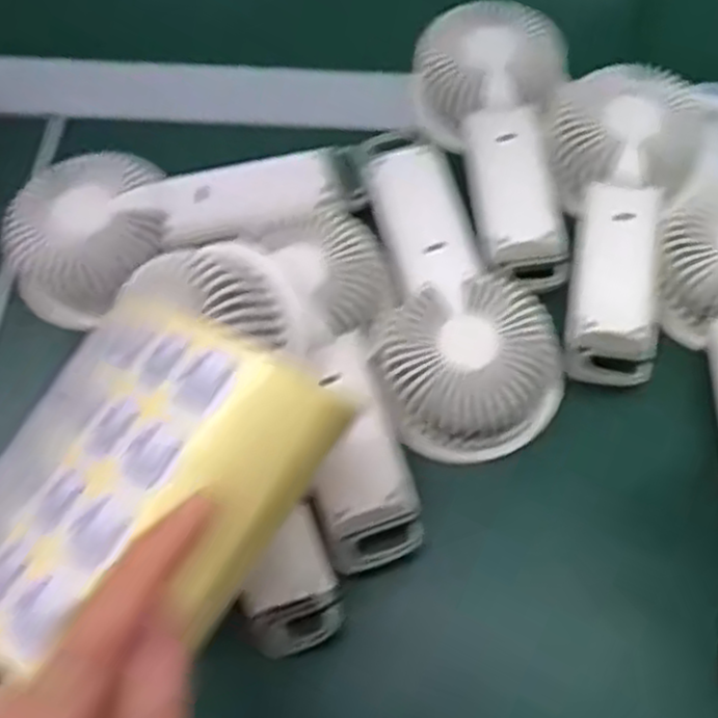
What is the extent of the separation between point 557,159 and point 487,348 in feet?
0.42

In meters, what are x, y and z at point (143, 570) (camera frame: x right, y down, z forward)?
(-0.057, 0.059, 0.238)

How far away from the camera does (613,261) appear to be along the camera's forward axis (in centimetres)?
39.3

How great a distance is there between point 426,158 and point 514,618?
274 mm

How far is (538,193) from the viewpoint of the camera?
415mm

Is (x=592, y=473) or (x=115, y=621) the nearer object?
(x=115, y=621)

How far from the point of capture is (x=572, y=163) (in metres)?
0.42

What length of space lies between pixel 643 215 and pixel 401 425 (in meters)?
0.17

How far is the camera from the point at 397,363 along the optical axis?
1.236 ft

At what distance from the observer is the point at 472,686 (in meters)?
0.47

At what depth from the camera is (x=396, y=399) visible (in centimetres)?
37.4

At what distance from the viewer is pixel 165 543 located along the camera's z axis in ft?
0.79

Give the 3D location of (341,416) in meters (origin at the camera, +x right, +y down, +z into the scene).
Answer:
(-0.004, 0.019, 0.271)

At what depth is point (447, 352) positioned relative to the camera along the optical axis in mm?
370

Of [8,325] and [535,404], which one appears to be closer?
[535,404]

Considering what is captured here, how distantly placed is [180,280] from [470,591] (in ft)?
0.81

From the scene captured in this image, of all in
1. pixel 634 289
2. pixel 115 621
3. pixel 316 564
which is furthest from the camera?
pixel 634 289

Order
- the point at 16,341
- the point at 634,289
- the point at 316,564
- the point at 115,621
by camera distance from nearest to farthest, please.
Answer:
1. the point at 115,621
2. the point at 316,564
3. the point at 634,289
4. the point at 16,341

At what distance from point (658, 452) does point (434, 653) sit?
0.18 m

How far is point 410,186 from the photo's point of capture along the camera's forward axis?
41.9 cm

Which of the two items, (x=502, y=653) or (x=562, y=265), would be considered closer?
(x=562, y=265)

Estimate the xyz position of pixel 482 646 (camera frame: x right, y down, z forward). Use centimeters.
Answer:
(7.7, 17.0, 47.5)

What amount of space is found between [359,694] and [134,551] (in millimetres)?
258
